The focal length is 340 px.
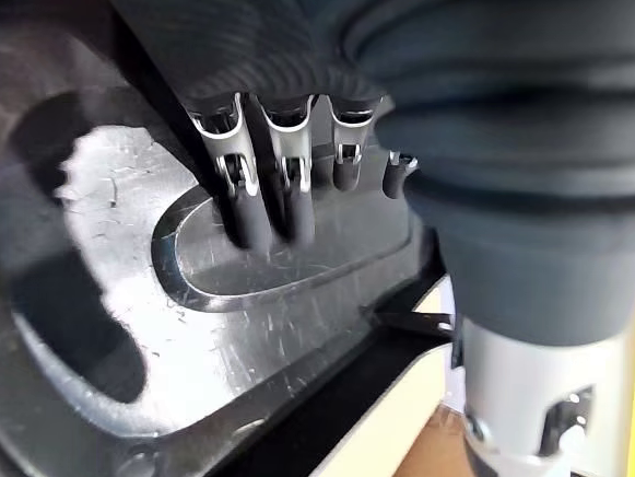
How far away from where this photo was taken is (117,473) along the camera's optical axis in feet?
0.337

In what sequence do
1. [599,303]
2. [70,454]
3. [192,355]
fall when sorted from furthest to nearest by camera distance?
[192,355], [70,454], [599,303]

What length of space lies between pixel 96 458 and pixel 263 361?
0.065 meters

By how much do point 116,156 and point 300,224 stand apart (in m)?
0.071

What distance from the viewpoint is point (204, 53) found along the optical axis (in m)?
0.075

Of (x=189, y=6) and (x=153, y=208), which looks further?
(x=153, y=208)

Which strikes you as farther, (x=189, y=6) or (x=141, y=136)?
(x=141, y=136)

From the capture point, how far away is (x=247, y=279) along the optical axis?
0.138 metres

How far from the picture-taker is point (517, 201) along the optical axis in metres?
0.051

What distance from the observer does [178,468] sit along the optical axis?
11.7cm

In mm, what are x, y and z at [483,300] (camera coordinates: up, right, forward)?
(-11, 29, 60)

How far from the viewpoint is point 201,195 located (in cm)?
12.2

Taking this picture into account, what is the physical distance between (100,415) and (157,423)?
0.019 meters

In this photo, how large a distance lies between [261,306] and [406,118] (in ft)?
0.347

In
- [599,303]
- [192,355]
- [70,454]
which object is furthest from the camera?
[192,355]

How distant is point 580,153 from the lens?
45mm

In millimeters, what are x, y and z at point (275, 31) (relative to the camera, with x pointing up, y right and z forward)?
(38, -8, 67)

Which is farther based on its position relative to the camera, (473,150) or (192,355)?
(192,355)

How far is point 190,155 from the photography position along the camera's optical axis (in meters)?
0.118

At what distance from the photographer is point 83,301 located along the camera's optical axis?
0.096 m

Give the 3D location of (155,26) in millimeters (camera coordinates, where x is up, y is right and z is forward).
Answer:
(41, -32, 70)

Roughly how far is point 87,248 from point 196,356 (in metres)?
0.053

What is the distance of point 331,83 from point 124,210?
0.069 meters
